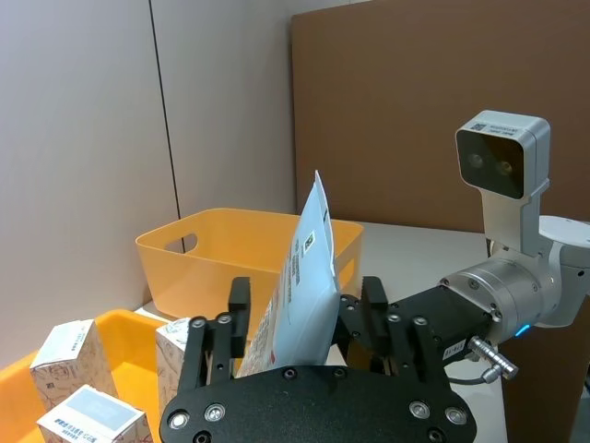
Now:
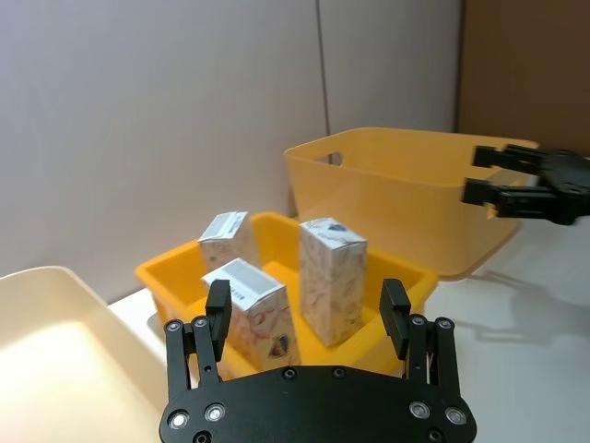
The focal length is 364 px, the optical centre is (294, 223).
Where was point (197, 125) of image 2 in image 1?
[27, 219]
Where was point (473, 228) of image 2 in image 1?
hidden
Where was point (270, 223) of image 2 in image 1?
[121, 323]
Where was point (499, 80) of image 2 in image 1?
[328, 164]
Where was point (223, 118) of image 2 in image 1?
[61, 209]
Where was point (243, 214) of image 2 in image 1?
[89, 323]
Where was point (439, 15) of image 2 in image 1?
[276, 108]
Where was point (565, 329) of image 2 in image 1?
hidden
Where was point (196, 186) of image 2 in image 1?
[25, 288]
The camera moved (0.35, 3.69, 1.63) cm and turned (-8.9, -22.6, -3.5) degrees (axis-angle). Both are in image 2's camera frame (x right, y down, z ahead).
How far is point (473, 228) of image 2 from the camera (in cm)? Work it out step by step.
Same point in image 1: hidden, so can't triangulate
Depth by eye ≈ 37.6 cm
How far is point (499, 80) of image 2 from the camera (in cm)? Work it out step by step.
Same point in image 1: (328, 164)
Lens distortion: small
With the camera's turn undone = (328, 164) rotated by (8.9, 22.6, 3.5) degrees = (499, 99)
Shift in y = 99 - 80 = 19 px
Pixels from centre = 99 - 223 = -124 px
Depth = (focal length * move down - pixels from centre * move ahead) / shift = (364 * 3.69 - (-124) * 1.63) / 19 = (1343.16 - (-202.12)) / 19 = 1545.28 / 19 = 81.3 cm
